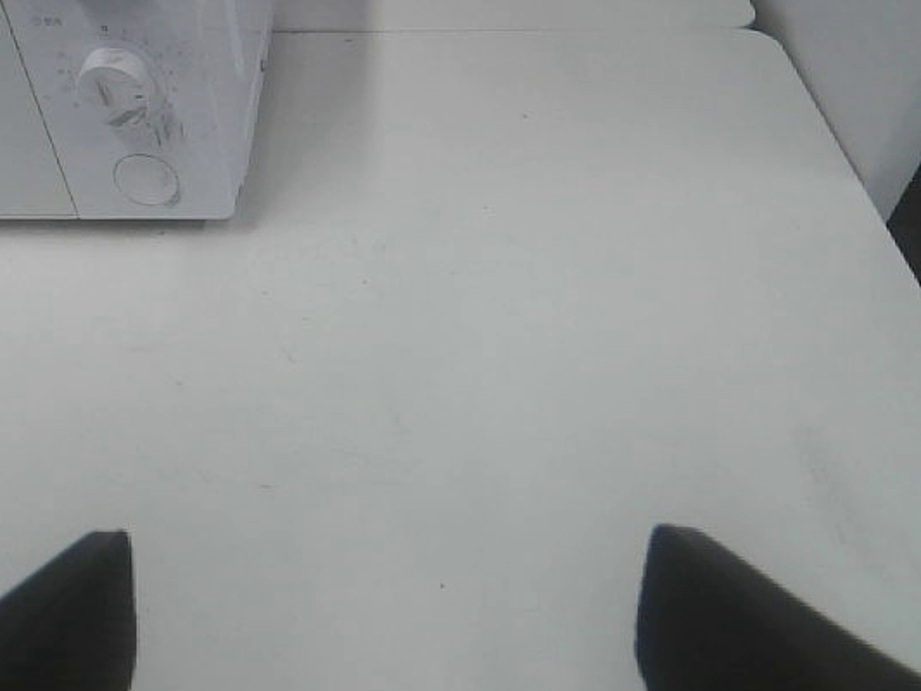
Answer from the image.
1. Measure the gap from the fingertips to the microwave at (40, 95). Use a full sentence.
The distance separating the microwave at (40, 95) from the fingertips is 421 mm.
